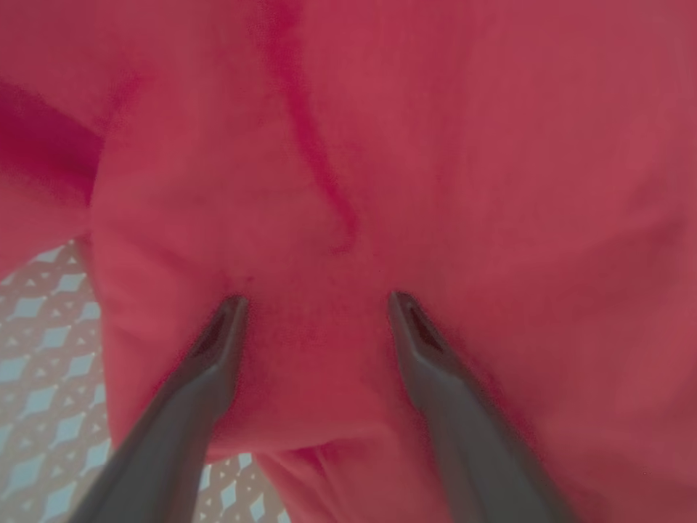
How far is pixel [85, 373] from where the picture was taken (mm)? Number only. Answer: 134
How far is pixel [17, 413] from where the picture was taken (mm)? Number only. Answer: 111
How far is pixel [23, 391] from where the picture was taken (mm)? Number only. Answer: 115
